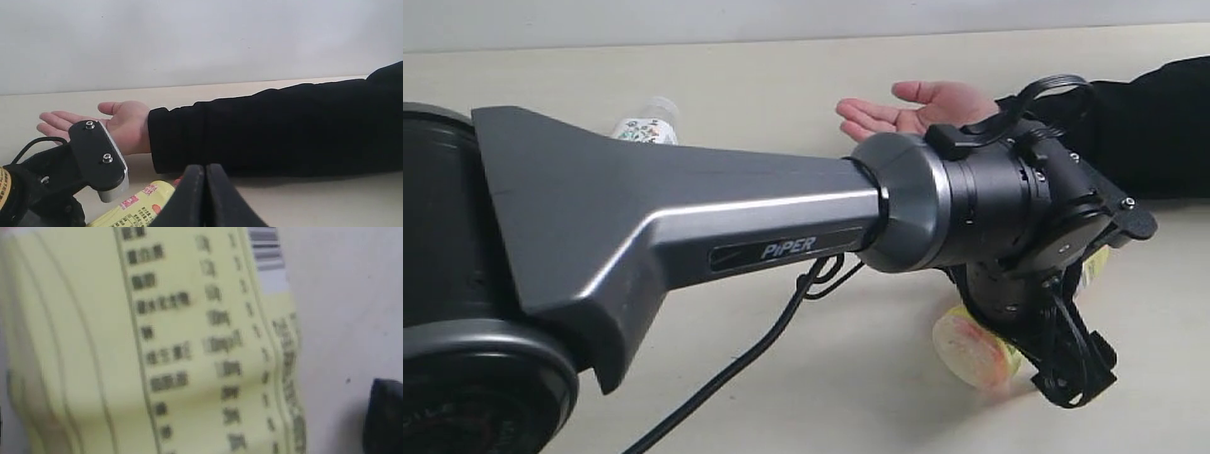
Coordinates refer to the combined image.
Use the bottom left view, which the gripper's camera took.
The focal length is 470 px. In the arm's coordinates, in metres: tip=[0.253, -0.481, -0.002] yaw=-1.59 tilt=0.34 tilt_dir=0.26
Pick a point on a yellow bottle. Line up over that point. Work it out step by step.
Yellow bottle: pixel (137, 318)
Spot straight below the gripper: (190, 410)
Offset right in the picture ~ -0.004 m
Offset up in the picture ~ 0.028 m
Picture right, in the arm's axes = (cos(yaw), sin(yaw)) = (cos(-1.59), sin(-1.59)) = (-0.019, -1.000)
Picture up, in the arm's axes = (-sin(yaw), cos(yaw)) = (1.000, -0.019)
Move = offset right * picture right + offset up * picture up = -0.004 * (-0.019, -1.000) + 0.028 * (1.000, -0.019) = (0.028, 0.003) m
Target = tip + move = (0.253, -0.481) + (0.028, 0.003) = (0.281, -0.478) m
Length of the move = sqrt(0.028**2 + 0.003**2) = 0.028 m
Lined up to begin with (within 0.02 m)? 0.028 >= 0.02, so no
